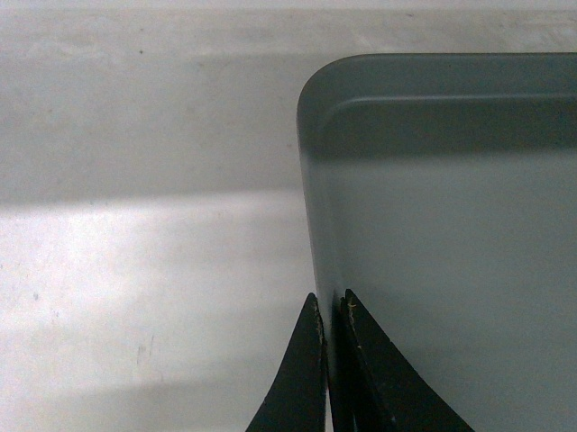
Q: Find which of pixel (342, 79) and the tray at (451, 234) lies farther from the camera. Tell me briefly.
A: Pixel (342, 79) is further.
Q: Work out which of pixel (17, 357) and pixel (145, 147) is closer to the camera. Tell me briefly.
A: The closer one is pixel (17, 357).
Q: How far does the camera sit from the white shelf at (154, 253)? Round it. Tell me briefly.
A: Maybe 19 centimeters.
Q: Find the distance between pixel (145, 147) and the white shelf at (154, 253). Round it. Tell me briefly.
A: The distance is about 8 centimeters.
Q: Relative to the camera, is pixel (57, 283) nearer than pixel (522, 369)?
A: No
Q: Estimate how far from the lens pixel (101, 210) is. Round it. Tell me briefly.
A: Close to 21 centimeters.
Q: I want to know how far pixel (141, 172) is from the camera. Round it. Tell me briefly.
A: That's 22 centimeters.
